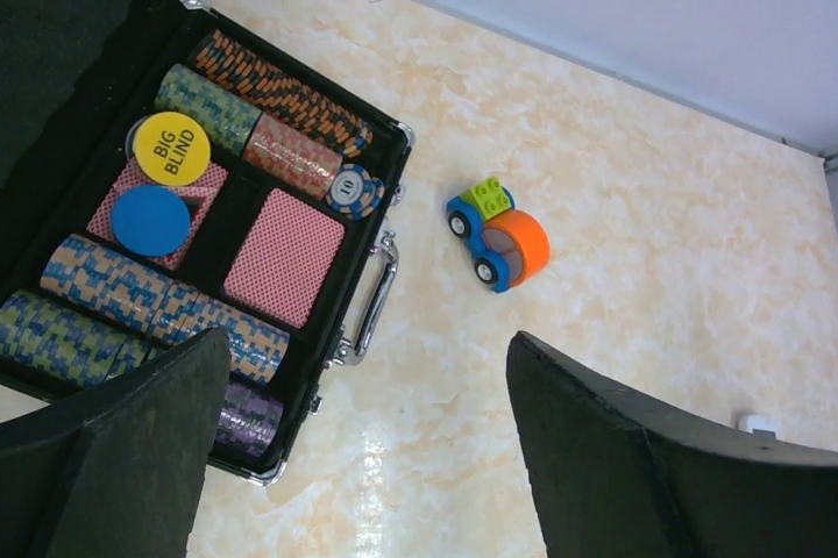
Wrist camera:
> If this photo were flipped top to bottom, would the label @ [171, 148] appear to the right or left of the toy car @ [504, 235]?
left
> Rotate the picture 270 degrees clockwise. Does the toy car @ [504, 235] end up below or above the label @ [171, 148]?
above
